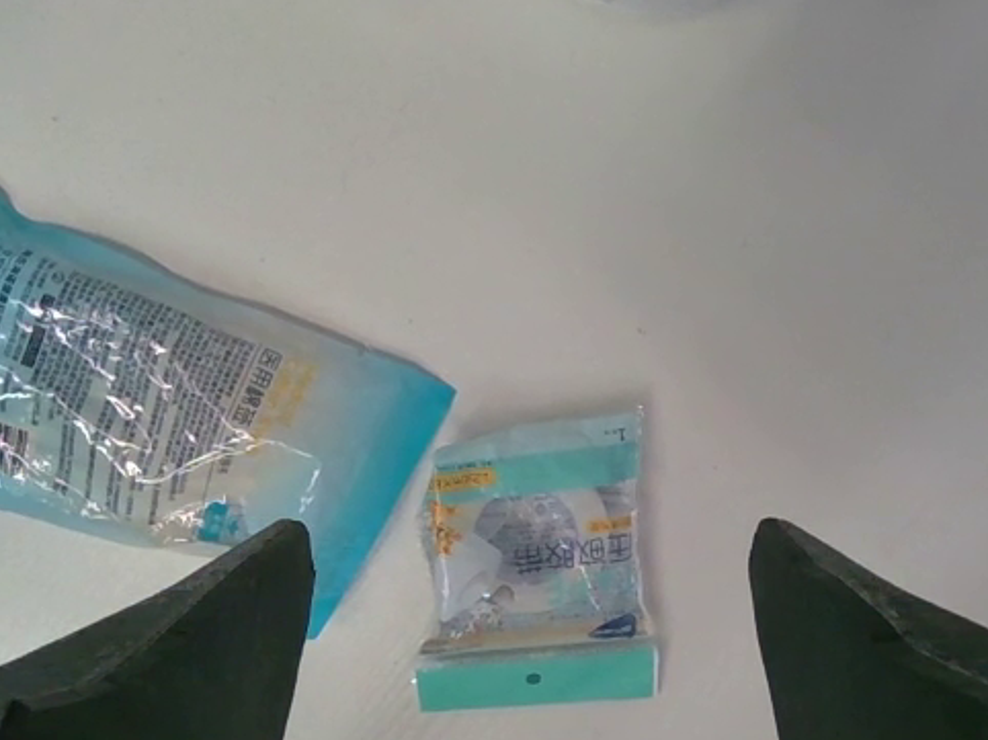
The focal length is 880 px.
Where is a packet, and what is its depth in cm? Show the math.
Pixel: (83, 392)
Endpoints: (59, 523), (170, 272)
Span in pixels = √((170 − 59)² + (523 − 272)²) = 274 px
True span ≈ 8.4 cm
Distance = focal length × true span ÷ span in pixels = 880 × 8.4 ÷ 274 = 27.0 cm
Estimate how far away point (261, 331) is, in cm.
25.5
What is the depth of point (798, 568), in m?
0.122
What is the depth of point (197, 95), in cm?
24.8
